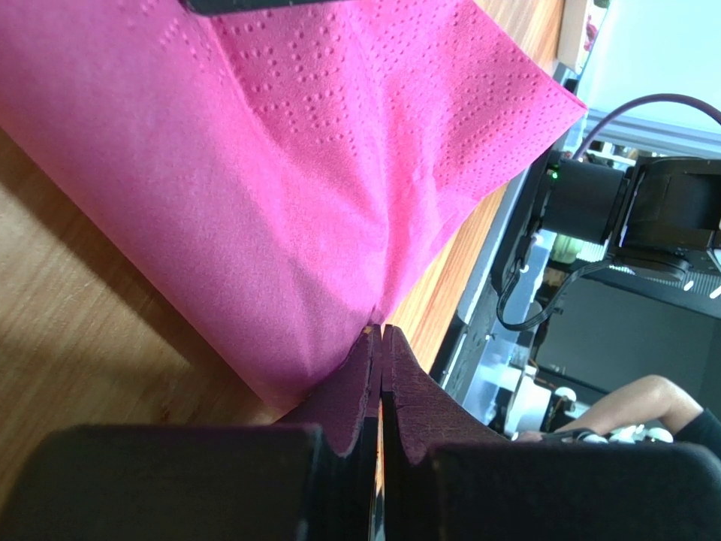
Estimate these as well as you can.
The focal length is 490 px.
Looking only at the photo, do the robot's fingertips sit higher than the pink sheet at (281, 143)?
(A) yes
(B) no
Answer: B
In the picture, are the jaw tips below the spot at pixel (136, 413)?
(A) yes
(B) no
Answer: B
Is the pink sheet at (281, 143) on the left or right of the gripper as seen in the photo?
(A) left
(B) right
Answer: A
